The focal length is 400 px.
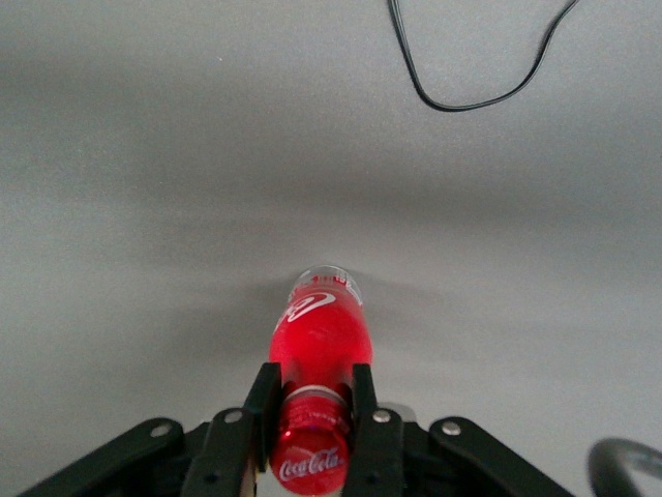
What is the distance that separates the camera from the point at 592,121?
288mm

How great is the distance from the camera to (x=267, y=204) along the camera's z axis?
29.0cm

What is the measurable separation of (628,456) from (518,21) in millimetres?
354

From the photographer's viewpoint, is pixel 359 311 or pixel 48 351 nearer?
pixel 359 311

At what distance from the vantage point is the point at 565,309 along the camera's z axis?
1.010ft

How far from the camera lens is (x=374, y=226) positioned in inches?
11.59

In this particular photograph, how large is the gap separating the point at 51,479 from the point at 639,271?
37.1cm

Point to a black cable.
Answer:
(452, 108)

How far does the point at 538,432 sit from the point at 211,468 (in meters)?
0.324

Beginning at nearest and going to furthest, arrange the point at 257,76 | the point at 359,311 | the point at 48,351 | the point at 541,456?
the point at 359,311 < the point at 257,76 < the point at 48,351 < the point at 541,456

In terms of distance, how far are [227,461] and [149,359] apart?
249 millimetres

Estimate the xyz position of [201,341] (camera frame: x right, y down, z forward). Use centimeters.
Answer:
(-10.3, 7.0, 30.3)

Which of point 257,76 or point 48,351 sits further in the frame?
point 48,351

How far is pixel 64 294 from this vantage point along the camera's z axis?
295mm

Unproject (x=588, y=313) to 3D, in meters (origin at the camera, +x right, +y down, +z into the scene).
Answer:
(0.197, 0.050, 0.309)

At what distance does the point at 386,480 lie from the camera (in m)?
0.076

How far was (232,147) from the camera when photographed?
283mm

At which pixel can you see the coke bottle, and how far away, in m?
(317, 347), 0.160 m

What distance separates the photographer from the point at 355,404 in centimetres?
11.7
